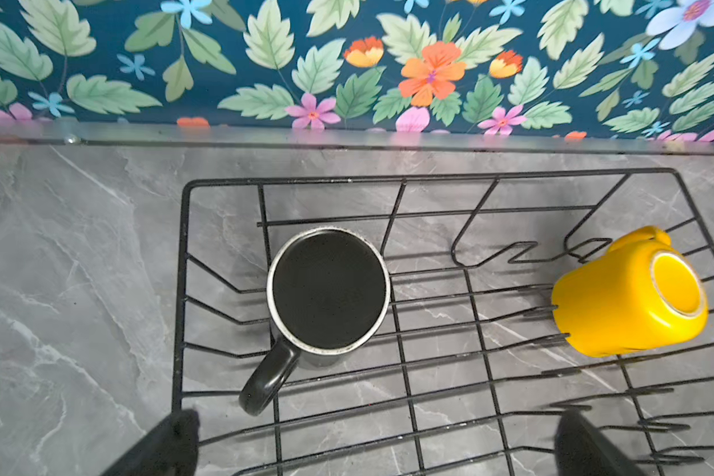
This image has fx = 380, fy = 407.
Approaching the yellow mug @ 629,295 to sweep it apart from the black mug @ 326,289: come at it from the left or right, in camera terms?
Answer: left
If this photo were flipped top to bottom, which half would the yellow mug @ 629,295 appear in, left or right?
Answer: right
